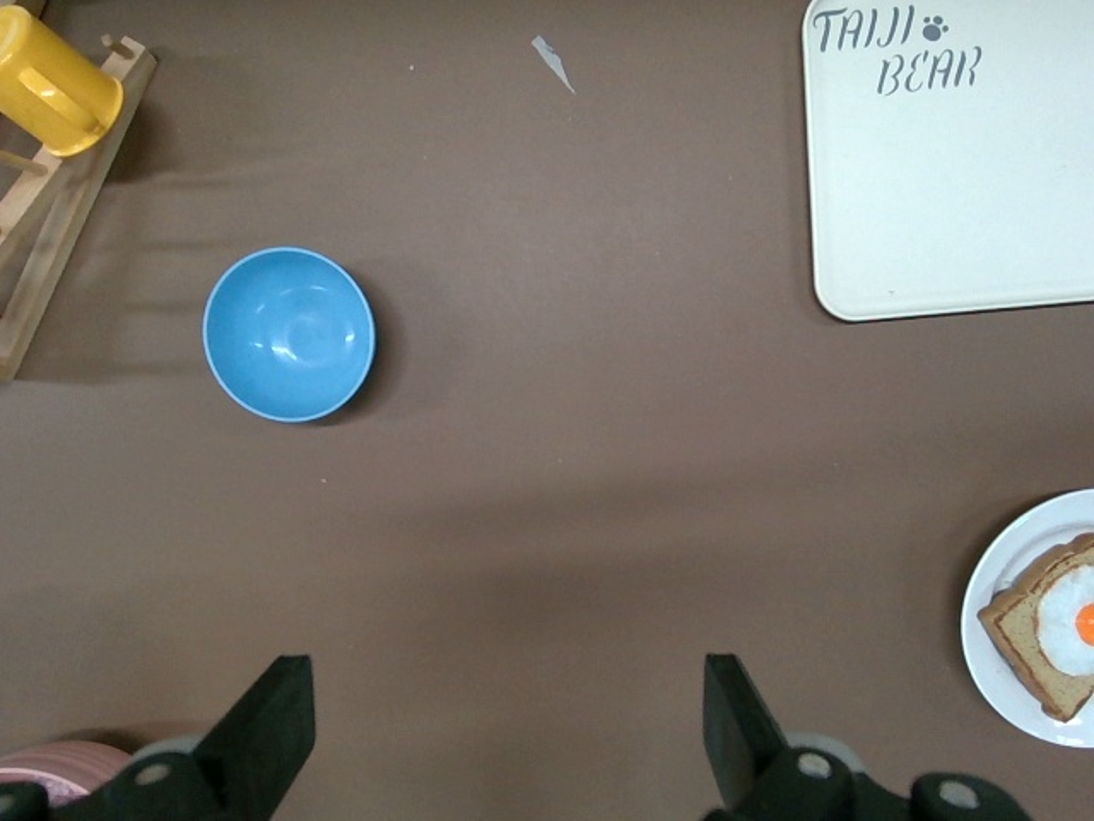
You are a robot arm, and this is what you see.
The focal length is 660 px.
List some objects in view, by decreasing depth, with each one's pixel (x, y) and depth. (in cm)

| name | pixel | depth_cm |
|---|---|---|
| blue bowl | [289, 334] | 54.8 |
| white plate | [1058, 520] | 54.7 |
| bread slice | [1009, 620] | 53.5 |
| white rectangular tray | [951, 142] | 53.1 |
| wooden rack | [43, 214] | 52.9 |
| yellow mug | [50, 89] | 44.4 |

